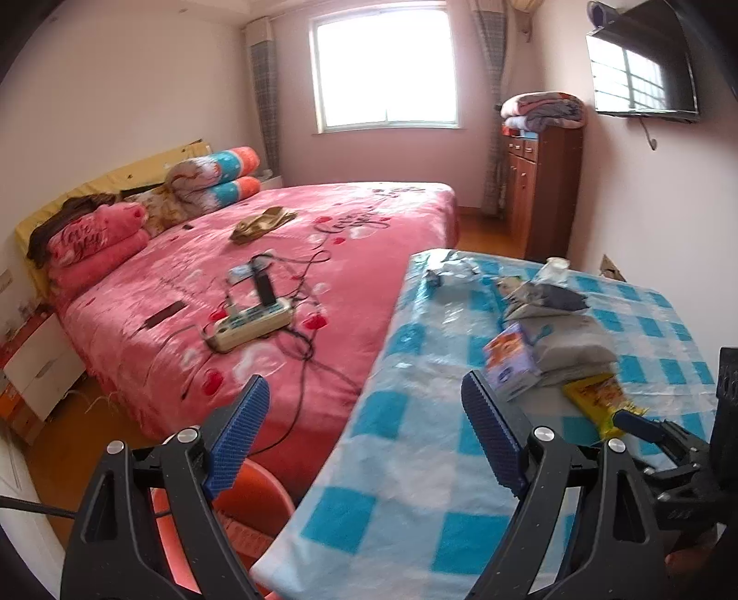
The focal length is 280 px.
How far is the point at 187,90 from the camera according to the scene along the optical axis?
1643 mm

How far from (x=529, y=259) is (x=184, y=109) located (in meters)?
3.060

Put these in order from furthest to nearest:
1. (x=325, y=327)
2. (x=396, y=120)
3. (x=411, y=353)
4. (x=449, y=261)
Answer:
(x=396, y=120), (x=325, y=327), (x=449, y=261), (x=411, y=353)

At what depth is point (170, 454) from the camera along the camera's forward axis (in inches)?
2.26

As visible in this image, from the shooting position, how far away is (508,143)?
1866mm

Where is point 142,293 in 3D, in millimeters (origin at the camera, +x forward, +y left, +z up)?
(792, 806, 30)

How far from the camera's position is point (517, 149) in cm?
160.1

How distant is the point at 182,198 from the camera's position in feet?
5.231

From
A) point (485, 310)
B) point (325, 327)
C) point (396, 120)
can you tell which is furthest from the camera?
point (396, 120)

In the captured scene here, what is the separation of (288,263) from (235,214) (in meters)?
0.899

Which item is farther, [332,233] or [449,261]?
[332,233]

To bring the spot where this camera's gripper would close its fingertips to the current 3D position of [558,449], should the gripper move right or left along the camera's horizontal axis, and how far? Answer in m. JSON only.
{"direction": "right", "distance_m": 0.056}

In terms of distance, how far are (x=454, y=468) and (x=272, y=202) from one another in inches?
67.83

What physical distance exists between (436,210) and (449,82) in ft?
6.300

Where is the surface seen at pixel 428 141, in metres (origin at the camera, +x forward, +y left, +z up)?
(2.342, -0.604, 1.523)

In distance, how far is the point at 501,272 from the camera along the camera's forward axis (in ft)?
1.546

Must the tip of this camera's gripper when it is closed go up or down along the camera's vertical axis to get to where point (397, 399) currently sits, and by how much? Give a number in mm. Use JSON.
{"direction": "down", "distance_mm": 63}

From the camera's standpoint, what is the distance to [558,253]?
151.5 cm

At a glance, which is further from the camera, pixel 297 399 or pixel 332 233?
pixel 332 233

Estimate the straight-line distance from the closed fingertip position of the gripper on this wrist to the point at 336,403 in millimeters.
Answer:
283

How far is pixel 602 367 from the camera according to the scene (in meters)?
0.245

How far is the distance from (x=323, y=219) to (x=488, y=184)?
6.346 feet

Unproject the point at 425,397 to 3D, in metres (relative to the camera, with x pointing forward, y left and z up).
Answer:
(0.274, -0.062, -0.097)

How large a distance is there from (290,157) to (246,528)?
3.205 meters

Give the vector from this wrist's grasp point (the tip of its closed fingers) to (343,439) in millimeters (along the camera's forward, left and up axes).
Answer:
(132, 21, -104)

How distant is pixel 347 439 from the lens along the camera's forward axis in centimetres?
25.4
